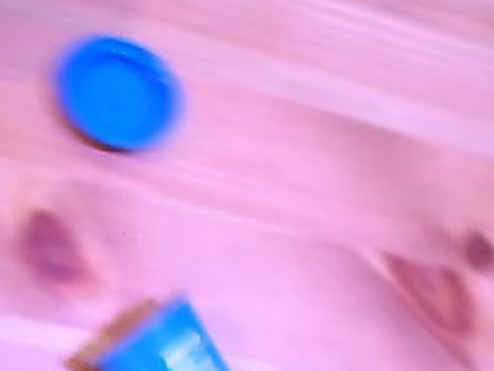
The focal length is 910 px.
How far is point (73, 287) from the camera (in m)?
0.263
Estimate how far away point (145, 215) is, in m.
0.277
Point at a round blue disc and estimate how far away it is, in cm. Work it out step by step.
Position in the image: (121, 97)
Endpoints: (61, 93), (179, 93)
Size in the image = 179 − 61 = 118 px
True size ≈ 3.7 cm
Depth = focal length × true size / size in the image = 910 × 3.7 / 118 = 28.5 cm
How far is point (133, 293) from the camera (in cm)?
26.9
